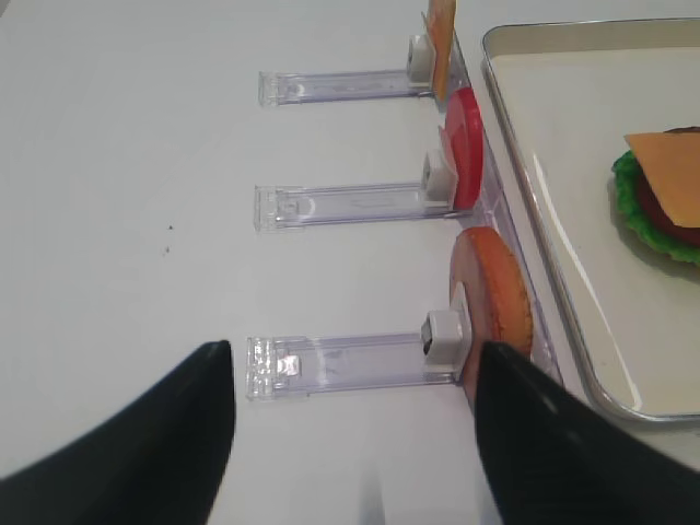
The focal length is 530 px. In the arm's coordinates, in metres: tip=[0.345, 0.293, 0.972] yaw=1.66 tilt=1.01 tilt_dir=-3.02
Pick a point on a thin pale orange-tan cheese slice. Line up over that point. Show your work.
Thin pale orange-tan cheese slice: pixel (667, 155)
Where the gripper would land: (371, 518)
Error right in the picture ≈ 0.206 m
Error up in the picture ≈ 0.208 m
Picture right, in the arm's axes = (cos(yaw), sin(yaw)) = (cos(1.66), sin(1.66)) = (-0.089, 0.996)
Picture up, in the arm's axes = (-sin(yaw), cos(yaw)) = (-0.996, -0.089)
Move = error right × picture right + error up × picture up = 0.206 × (-0.089, 0.996) + 0.208 × (-0.996, -0.089) = (-0.226, 0.187) m
Goal = tip + move = (0.345, 0.293) + (-0.226, 0.187) = (0.119, 0.480) m
Distance to move = √((-0.226)² + 0.187²) = 0.293 m
Lined up to begin with (within 0.02 m)? 0.293 ≥ 0.02, so no
